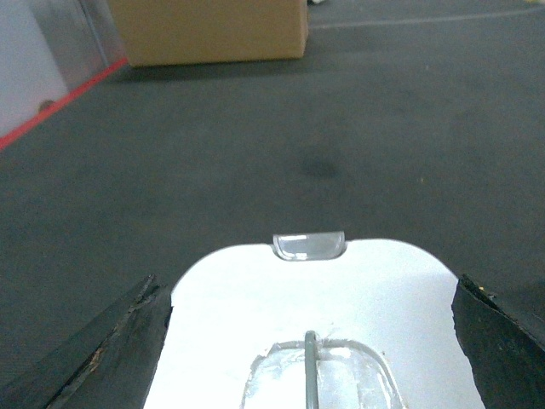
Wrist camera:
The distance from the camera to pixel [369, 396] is 21 centimetres.
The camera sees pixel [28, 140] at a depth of 61 centimetres.
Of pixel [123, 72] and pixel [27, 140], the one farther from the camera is pixel [123, 72].
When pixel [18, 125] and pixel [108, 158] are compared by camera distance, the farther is pixel [18, 125].
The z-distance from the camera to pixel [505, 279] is 28 centimetres.
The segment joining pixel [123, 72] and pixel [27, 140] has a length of 39 centimetres.
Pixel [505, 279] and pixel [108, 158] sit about 52 centimetres from each other.
